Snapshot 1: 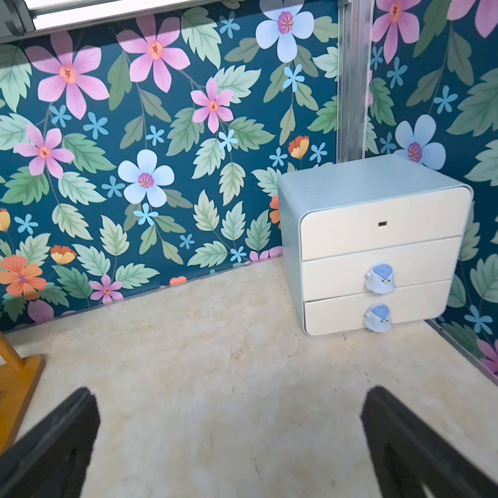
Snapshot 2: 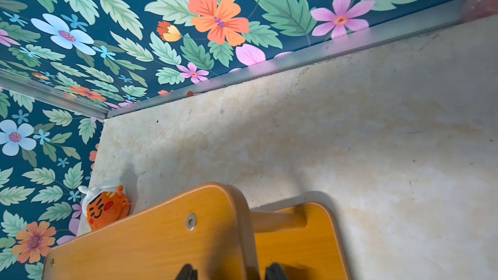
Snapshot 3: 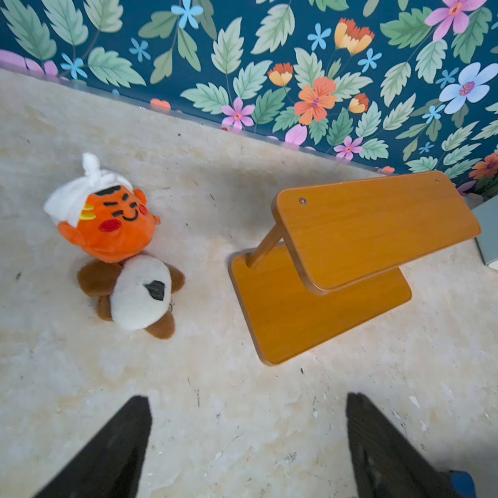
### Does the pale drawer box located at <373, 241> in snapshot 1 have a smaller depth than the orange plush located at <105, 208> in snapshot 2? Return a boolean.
True

